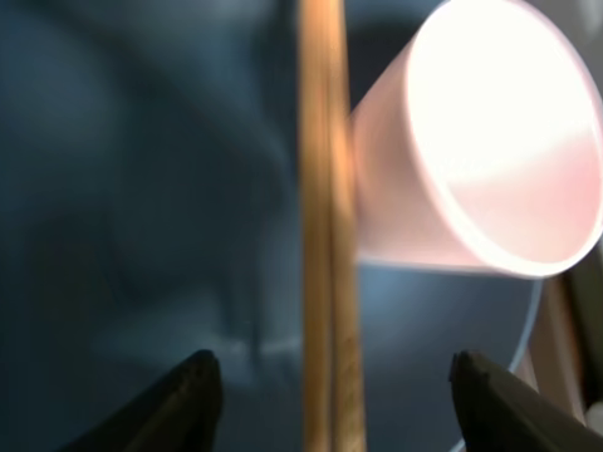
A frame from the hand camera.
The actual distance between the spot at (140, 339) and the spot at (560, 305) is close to 8.6 in.
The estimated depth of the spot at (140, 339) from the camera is 5.4 in.
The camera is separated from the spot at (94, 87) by 5.6 in.
